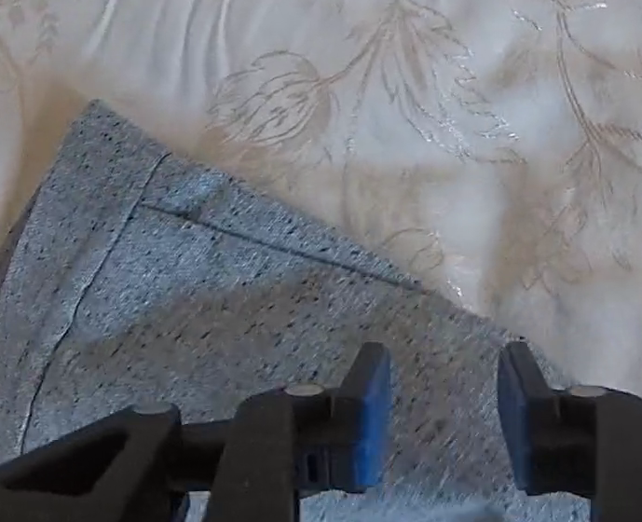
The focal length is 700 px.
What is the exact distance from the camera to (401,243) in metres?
0.229

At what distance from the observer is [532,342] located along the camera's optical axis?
8.61 inches

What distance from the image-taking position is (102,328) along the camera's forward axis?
227 millimetres

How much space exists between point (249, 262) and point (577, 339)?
0.356 feet

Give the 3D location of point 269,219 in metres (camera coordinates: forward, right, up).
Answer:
(0.225, -0.017, 0.013)

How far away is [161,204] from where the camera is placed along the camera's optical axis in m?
0.232

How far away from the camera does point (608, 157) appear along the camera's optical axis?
0.223m

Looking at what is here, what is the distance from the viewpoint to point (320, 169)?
236 mm

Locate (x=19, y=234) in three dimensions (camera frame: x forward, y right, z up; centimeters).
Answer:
(24.6, -11.4, 0.8)

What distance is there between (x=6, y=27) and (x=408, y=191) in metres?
0.186

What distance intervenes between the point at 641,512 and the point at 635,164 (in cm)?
18.1

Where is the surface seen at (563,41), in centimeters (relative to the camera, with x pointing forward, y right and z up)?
(23.1, 8.5, 7.8)

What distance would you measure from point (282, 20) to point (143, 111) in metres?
0.061

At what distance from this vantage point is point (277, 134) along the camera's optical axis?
9.48 inches

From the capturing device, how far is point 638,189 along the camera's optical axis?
220 mm

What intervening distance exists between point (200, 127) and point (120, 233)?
0.047 meters

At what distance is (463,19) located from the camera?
0.238 m
